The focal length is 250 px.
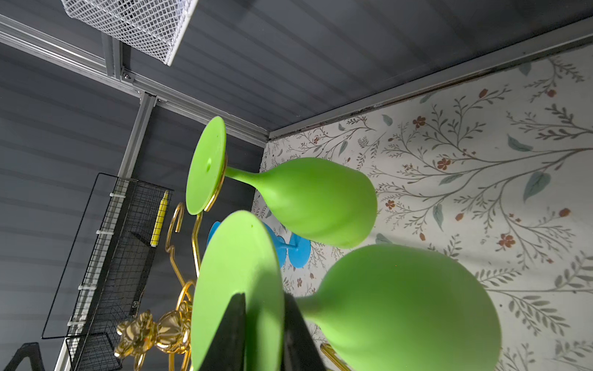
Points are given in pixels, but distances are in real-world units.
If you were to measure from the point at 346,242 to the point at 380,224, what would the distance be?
188 millimetres

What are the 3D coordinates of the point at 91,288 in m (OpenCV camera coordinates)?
(-0.497, 0.233, 0.555)

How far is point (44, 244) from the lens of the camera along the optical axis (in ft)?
1.690

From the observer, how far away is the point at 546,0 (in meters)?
0.290

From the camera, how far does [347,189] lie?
0.228 meters

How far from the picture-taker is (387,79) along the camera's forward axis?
0.466 m

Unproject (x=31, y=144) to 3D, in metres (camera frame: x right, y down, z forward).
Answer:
(-0.618, -0.088, 0.494)

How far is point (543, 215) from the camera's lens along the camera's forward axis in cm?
28.2

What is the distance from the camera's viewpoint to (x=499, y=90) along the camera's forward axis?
0.331 meters

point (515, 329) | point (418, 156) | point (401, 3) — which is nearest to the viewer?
point (515, 329)

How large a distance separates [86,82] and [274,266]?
2.506 ft

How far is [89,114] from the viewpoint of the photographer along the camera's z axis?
0.561m

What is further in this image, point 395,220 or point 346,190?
point 395,220

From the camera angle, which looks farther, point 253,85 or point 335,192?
point 253,85

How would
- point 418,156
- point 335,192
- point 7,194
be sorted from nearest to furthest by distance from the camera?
point 335,192 < point 418,156 < point 7,194

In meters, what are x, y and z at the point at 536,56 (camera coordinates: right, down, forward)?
(0.277, -0.143, 0.321)

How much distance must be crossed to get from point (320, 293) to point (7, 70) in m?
0.803

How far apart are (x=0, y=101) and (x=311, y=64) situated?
69.1cm

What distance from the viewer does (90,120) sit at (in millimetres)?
563

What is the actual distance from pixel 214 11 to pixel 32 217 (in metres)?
0.597

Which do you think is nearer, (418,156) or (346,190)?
(346,190)

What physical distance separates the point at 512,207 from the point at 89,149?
80.7 centimetres

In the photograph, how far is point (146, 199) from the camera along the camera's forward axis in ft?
2.086
